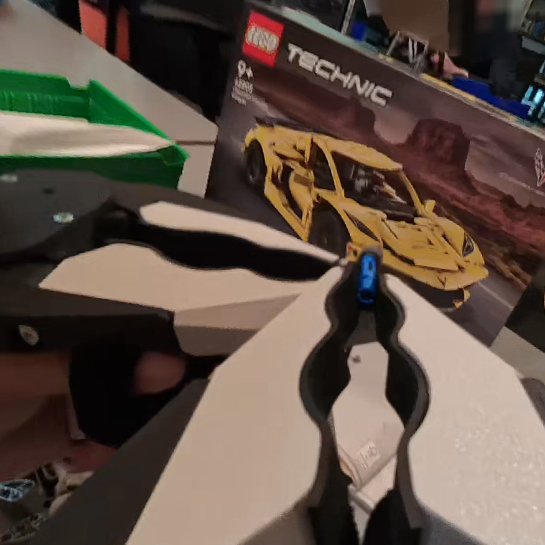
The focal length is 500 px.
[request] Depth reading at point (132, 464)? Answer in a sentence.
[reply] The depth is 81 millimetres.
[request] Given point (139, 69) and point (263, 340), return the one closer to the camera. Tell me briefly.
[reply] Point (263, 340).
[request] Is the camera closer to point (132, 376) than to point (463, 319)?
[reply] Yep
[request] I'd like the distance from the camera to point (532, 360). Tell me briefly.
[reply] 605 millimetres or so.
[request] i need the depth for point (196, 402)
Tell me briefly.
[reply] Approximately 92 millimetres.
